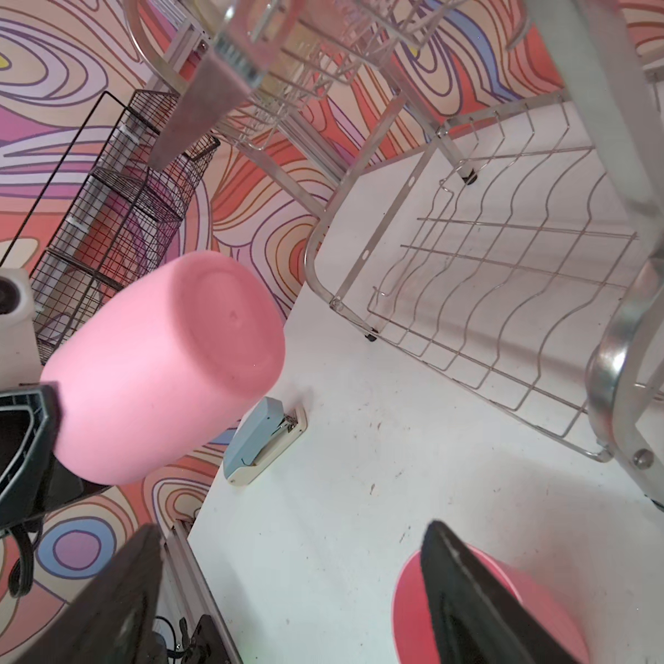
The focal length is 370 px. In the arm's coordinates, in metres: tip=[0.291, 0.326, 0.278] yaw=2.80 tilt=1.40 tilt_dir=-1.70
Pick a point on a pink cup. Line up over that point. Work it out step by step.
Pink cup: pixel (167, 365)
Spot straight below the gripper: (630, 662)
Offset right in the picture ≈ -0.021 m
Offset up in the picture ≈ 0.052 m
Picture right, in the arm's axes = (cos(yaw), sin(yaw)) = (cos(2.80), sin(2.80)) = (-0.942, 0.335)
Picture up, in the arm's axes = (-sin(yaw), cos(yaw)) = (-0.335, -0.942)
Move = offset right × picture right + offset up × picture up = -0.021 × (-0.942, 0.335) + 0.052 × (-0.335, -0.942) = (0.002, -0.056) m
New position = tip + move = (0.291, 0.326) + (0.002, -0.056) = (0.293, 0.270) m
Distance to move = √(0.002² + (-0.056)²) = 0.056 m
Already lined up (within 0.02 m)? 0.056 ≥ 0.02, so no
